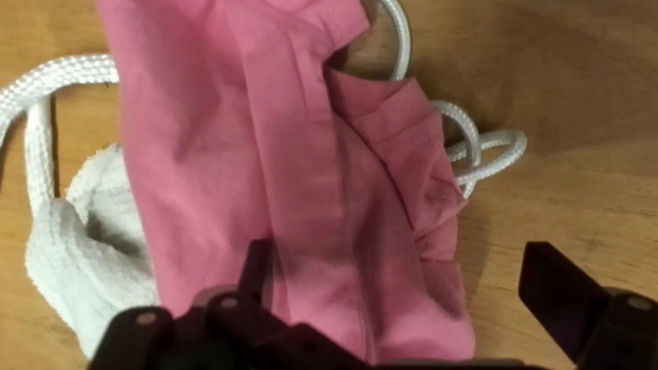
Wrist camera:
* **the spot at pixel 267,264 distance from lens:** 13.9 cm.
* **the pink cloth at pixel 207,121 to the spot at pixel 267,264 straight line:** 7.0 cm.
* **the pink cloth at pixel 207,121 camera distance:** 18.0 cm.
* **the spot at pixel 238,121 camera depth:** 18.4 cm.
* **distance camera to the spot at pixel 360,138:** 19.8 cm.
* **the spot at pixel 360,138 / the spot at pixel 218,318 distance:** 11.0 cm.
